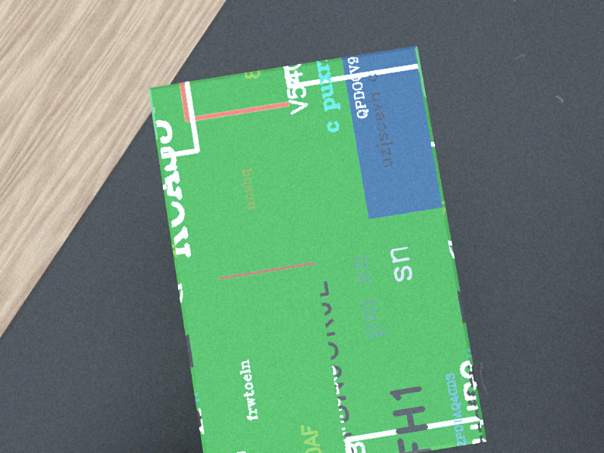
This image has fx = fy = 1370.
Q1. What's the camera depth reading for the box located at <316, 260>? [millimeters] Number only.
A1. 309

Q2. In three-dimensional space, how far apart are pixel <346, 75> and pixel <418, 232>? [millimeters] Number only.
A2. 40

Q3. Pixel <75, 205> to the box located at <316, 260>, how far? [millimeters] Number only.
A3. 1025

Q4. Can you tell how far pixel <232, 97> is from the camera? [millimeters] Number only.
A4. 313

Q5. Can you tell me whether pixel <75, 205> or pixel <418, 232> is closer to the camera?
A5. pixel <418, 232>

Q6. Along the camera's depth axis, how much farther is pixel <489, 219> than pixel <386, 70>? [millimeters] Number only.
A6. 157

